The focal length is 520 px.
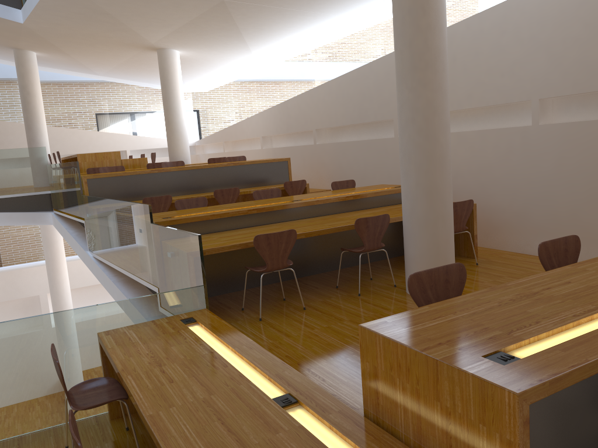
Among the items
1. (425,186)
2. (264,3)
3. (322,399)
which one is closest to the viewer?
(322,399)

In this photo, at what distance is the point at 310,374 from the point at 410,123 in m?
2.23

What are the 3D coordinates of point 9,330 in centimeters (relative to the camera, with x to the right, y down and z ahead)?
(-183, 67, 328)

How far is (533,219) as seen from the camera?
18.1 ft

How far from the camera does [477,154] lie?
605 cm

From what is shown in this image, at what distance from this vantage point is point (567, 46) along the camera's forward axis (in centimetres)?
493

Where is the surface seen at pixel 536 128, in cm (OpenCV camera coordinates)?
(245, -99, 533)

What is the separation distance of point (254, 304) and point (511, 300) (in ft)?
8.84

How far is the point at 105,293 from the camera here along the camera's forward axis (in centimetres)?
1440

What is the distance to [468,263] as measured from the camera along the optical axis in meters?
5.45

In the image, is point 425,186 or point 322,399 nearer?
point 322,399

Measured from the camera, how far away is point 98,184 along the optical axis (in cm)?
706

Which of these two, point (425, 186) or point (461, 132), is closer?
point (425, 186)

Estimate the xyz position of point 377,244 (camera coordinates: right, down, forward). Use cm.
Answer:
(71, 18, 468)

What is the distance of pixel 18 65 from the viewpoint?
11.0 metres

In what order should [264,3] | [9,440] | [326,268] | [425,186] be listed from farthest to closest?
1. [264,3]
2. [326,268]
3. [425,186]
4. [9,440]

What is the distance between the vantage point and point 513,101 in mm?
5536

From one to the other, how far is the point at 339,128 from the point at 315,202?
12.1 feet

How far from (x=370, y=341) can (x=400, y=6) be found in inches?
121

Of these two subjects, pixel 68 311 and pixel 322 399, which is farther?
pixel 68 311

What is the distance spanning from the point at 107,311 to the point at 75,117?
37.5 feet

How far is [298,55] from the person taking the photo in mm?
9454

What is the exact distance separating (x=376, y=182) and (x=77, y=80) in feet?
30.9
